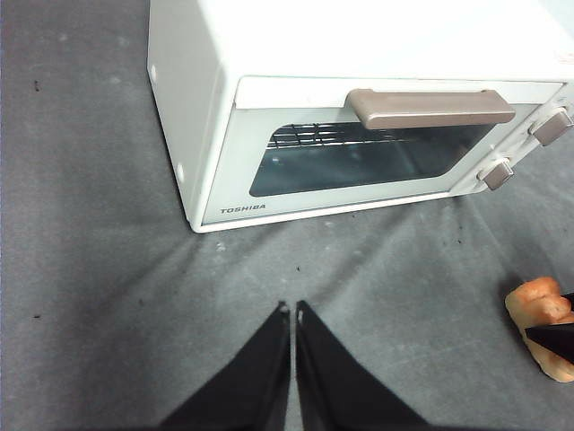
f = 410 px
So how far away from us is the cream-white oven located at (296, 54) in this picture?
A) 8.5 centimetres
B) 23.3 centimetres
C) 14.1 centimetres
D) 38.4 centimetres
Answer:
B) 23.3 centimetres
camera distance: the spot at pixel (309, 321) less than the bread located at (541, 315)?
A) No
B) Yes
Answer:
B) Yes
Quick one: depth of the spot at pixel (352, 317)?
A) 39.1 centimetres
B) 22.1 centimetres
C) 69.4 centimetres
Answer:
A) 39.1 centimetres
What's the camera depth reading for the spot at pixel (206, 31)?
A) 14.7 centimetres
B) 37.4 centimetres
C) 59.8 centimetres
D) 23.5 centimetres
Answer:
D) 23.5 centimetres
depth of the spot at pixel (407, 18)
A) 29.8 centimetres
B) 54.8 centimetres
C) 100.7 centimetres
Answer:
A) 29.8 centimetres
